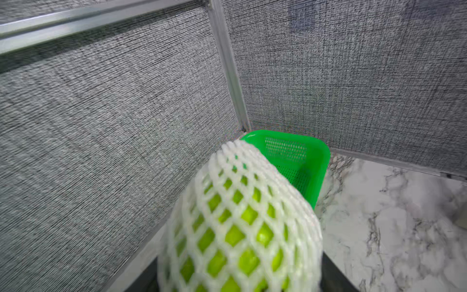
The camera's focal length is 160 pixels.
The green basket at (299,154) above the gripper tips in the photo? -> yes
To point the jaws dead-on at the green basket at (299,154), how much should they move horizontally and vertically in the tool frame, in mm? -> right 181, then down 147
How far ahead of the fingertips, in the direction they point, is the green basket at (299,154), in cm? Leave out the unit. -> 36.6
